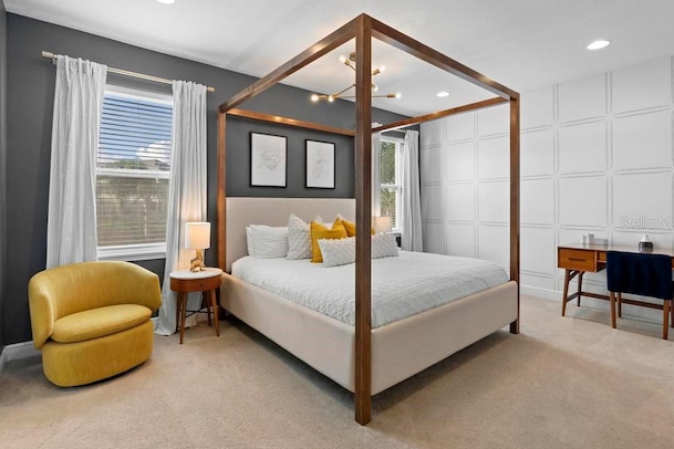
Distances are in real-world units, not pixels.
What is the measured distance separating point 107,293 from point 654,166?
5.23 m

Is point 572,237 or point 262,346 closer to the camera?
point 262,346

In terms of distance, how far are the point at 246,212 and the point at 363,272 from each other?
2240 mm

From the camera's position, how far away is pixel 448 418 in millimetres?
2020

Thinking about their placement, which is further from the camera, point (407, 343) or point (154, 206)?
point (154, 206)

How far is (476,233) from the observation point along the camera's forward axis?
17.1 feet

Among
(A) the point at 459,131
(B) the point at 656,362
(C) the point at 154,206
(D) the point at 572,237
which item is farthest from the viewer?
(A) the point at 459,131

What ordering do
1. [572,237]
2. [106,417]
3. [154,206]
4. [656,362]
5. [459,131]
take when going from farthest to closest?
1. [459,131]
2. [572,237]
3. [154,206]
4. [656,362]
5. [106,417]

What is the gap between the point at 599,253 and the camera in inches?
140

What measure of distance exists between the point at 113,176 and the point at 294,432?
2715mm

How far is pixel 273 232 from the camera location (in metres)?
3.77

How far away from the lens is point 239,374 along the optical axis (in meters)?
2.52

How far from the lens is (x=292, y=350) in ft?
8.27

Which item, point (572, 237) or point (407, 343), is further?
point (572, 237)

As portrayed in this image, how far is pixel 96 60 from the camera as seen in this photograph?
302 cm

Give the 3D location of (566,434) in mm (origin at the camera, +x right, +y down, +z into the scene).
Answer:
(1193, 1093, 1884)

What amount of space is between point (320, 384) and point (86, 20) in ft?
10.8

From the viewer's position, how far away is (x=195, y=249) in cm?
338

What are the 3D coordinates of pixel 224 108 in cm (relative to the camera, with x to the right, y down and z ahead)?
(-113, -116, 355)

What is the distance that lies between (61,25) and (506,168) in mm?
5010

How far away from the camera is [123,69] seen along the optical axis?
3.14 m

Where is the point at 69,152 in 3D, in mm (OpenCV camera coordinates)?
(-2126, -576, 2801)

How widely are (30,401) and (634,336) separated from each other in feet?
15.3
